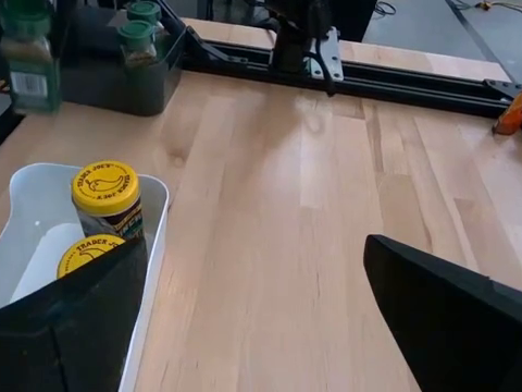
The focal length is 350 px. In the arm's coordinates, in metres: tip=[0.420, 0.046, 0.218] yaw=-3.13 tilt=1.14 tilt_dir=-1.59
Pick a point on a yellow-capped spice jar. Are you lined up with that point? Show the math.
Yellow-capped spice jar: at (106, 194)
Spot straight below the gripper: below the picture
Offset right in the picture ~ -0.083 m
Offset up in the picture ~ 0.114 m
Picture right, in the arm's axes = (cos(yaw), sin(yaw)) = (cos(-3.13), sin(-3.13)) = (-1.000, -0.012)
Picture up, in the arm's axes = (-sin(yaw), cos(yaw)) = (0.012, -1.000)
Move = offset right * picture right + offset up * picture up = -0.083 * (-1.000, -0.012) + 0.114 * (0.012, -1.000) = (0.084, -0.113) m
Target = tip + move = (0.420, 0.046) + (0.084, -0.113) = (0.504, -0.067) m
Length of the move = sqrt(0.084**2 + (-0.113)**2) = 0.141 m
Lined up (within 0.02 m)? 0.141 >= 0.02, so no
